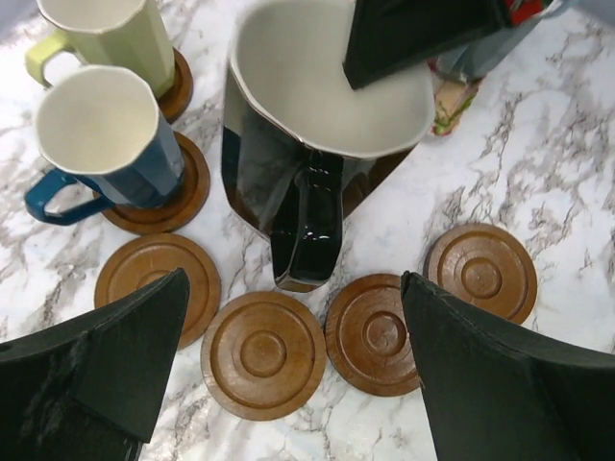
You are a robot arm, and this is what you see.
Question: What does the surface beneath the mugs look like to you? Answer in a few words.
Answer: White with grey marble veining

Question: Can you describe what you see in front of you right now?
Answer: I see several mugs and round brown wooden coasters on a tabletop, with my dark gripper fingers at the lower edges of the view. A large black mug with a white interior is in the middle, and a blue mug and a pale green one are at the upper left. Another dark object reaches in from the top right, partly covering the black mug.

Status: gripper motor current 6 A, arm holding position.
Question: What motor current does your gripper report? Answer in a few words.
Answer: 6 A

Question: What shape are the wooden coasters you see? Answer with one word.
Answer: Round

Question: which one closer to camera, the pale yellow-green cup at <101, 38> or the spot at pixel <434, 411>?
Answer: That would be the spot at pixel <434, 411>.

